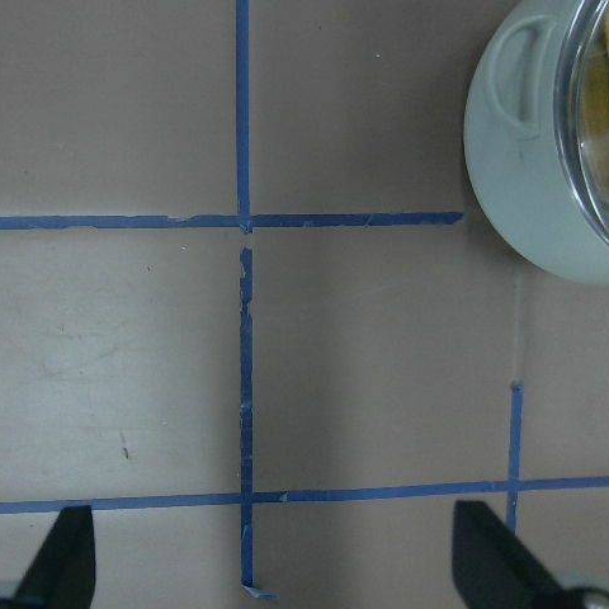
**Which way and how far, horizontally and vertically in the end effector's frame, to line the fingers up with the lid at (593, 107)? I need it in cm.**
right 26.3 centimeters, up 17.6 centimeters

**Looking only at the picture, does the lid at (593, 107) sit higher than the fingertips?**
yes

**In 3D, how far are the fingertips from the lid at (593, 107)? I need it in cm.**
43.2 centimeters

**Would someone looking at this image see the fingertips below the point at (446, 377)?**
yes

